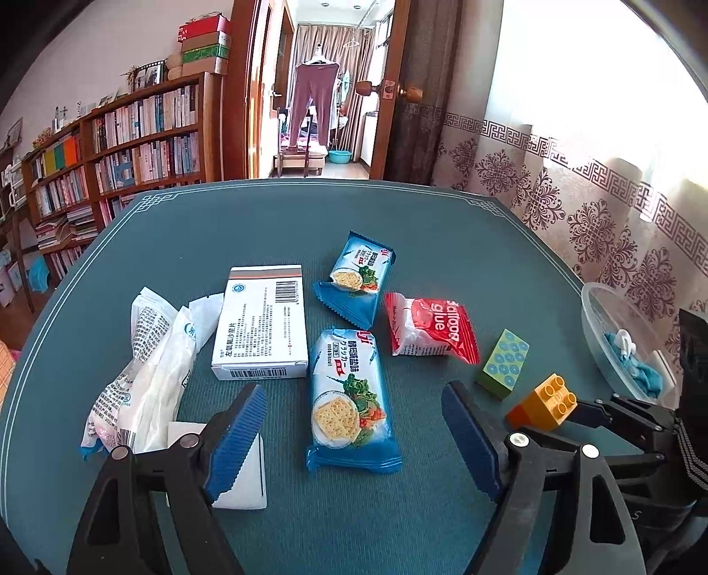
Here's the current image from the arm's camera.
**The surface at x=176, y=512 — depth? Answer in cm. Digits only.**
4.0

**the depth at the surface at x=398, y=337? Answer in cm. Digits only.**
18.6

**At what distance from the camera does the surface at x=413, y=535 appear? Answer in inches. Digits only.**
4.3

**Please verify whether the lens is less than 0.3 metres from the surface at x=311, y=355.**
Yes.

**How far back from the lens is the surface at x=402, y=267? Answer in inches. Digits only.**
11.2

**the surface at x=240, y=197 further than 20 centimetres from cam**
Yes.

